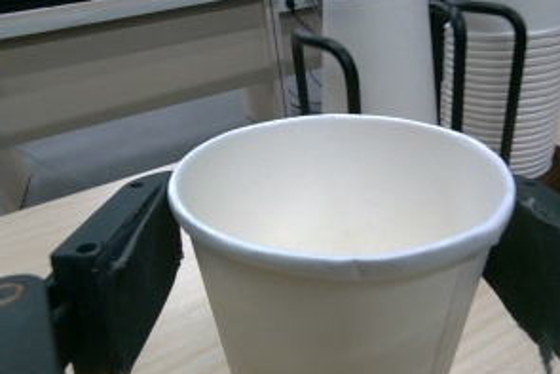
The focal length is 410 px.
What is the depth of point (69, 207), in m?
0.344
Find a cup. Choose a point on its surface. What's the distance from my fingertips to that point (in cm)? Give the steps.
Where the fingertips would meet: pixel (331, 192), depth ≈ 11.4 cm
Cup: pixel (342, 209), depth ≈ 11.6 cm
Ahead = object depth - fingertip depth = 11.6 - 11.4 = 0.2 cm
Right of the fingertips ≈ 0.3 cm
Down from the fingertips ≈ 0.5 cm
Straight-line distance = √(ahead² + right² + down²) = √(0.2² + 0.3² + 0.5²) = 0.6 cm
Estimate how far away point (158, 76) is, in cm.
146.5
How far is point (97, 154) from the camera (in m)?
1.942
